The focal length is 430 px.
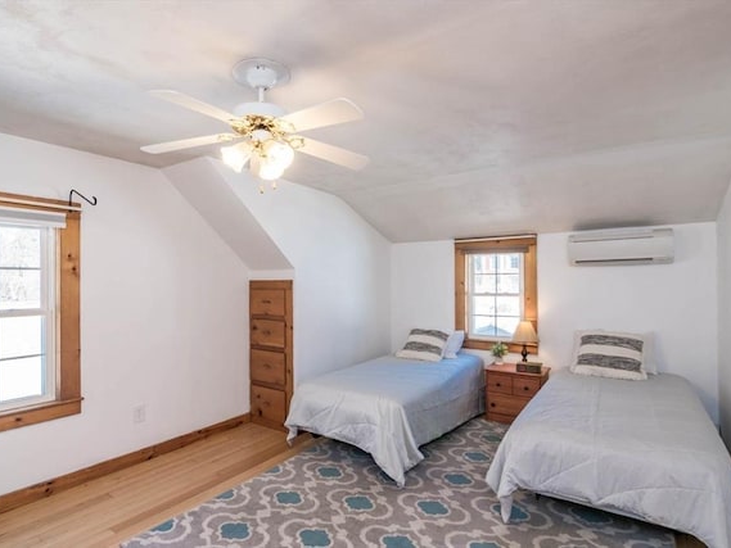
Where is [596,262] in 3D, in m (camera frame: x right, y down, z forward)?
(2.15, -0.11, 4.07)

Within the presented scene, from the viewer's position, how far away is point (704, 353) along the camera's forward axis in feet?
12.3

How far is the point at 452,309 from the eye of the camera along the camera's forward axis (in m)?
4.95

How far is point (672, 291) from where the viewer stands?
386cm

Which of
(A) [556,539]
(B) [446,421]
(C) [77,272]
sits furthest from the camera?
(B) [446,421]

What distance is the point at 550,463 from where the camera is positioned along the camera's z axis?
236cm

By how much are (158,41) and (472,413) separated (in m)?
3.88

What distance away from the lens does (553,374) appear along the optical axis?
153 inches

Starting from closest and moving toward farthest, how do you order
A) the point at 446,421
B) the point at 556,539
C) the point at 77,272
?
the point at 556,539, the point at 77,272, the point at 446,421

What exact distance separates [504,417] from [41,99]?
4.23 meters

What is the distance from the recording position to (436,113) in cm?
234

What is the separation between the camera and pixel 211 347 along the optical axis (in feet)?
12.7

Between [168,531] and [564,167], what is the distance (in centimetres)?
356

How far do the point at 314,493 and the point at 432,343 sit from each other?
2.10 m

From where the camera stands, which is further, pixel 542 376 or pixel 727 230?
pixel 542 376

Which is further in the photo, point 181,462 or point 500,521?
point 181,462

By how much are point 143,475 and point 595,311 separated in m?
4.12

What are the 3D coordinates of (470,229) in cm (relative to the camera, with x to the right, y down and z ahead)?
(111, -48, 460)

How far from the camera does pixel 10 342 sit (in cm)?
275

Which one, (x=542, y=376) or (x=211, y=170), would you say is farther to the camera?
(x=542, y=376)

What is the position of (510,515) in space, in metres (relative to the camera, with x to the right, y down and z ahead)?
(0.85, 1.42, 2.56)

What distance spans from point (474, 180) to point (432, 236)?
4.49 feet

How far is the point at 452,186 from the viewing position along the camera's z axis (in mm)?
3819
